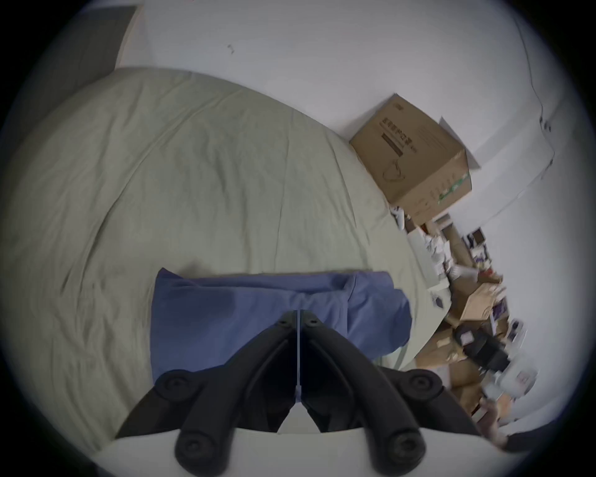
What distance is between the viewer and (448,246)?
103.2 centimetres

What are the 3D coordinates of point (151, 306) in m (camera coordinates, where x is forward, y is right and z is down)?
(0.126, -0.144, 0.066)

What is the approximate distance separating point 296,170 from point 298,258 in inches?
9.82

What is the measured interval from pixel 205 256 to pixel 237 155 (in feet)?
0.762

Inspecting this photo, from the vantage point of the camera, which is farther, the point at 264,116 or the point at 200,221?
the point at 264,116

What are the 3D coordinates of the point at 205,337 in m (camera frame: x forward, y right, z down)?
(0.140, -0.091, 0.096)

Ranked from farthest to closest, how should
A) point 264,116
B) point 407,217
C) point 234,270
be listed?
point 407,217 → point 264,116 → point 234,270

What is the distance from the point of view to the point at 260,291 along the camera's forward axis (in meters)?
0.204

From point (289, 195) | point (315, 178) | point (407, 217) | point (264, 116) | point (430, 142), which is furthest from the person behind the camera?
point (407, 217)

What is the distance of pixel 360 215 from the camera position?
501mm

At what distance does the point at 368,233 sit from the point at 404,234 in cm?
34.6

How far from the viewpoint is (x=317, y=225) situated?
13.91 inches

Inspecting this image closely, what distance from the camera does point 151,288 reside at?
0.141 meters

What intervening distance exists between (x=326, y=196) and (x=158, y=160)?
37.6cm

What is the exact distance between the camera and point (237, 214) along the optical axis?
25.6cm

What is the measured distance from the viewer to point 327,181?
48.8cm

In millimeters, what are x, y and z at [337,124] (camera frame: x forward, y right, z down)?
(971, 254, -739)

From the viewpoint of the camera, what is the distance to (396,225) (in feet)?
2.258

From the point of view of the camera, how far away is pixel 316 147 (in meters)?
0.607

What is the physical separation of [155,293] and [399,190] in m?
0.962

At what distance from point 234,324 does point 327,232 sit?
25.5 centimetres

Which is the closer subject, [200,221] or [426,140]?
[200,221]

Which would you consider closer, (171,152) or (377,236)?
(171,152)
